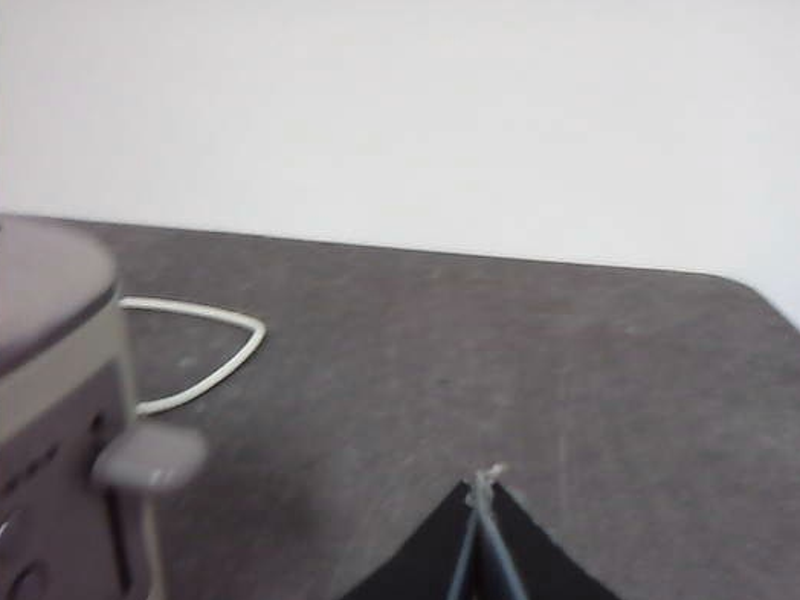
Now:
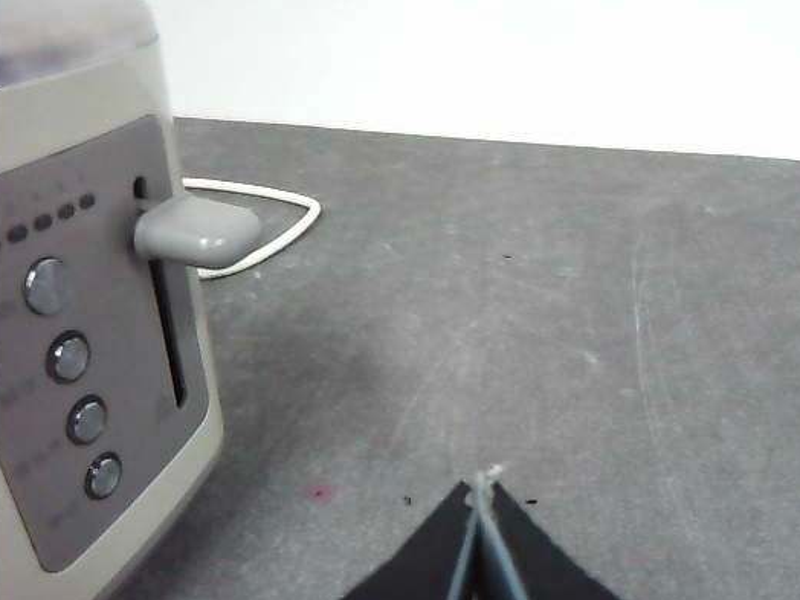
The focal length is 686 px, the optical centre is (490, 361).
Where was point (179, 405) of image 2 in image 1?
[124, 595]
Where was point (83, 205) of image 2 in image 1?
[48, 455]
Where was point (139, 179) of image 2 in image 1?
[97, 418]
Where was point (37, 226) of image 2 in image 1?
[9, 487]
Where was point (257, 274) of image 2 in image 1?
[200, 406]
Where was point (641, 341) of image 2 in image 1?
[565, 475]
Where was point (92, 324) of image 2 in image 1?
[50, 552]
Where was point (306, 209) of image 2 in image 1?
[250, 333]
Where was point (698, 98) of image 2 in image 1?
[622, 219]
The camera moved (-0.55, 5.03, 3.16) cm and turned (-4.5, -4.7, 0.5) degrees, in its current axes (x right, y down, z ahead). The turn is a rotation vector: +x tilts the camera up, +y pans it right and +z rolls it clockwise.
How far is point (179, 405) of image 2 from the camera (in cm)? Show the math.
Same point in image 1: (124, 595)
Lens distortion: small
Without the rotation = (124, 595) rotated by (4.5, 4.7, -0.5) degrees = (202, 531)
Disparity in y = 531 - 405 = 126 px
Pixels from centre = 531 - 361 = 170 px
Depth = (focal length * move down - pixels from centre * move ahead) / disparity = (686 * 5.03 - 170 * 3.16) / 126 = (3450.58 - 537.2) / 126 = 2913.38 / 126 = 23.1 cm
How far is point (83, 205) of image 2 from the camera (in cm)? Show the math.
Same point in image 1: (48, 455)
Lens distortion: small
Without the rotation = (48, 455) rotated by (4.5, 4.7, -0.5) degrees = (127, 401)
Disparity in y = 401 - 205 = 196 px
Pixels from centre = 401 - 361 = 40 px
Depth = (focal length * move down - pixels from centre * move ahead) / disparity = (686 * 5.03 - 40 * 3.16) / 196 = (3450.58 - 126.4) / 196 = 3324.18 / 196 = 17.0 cm
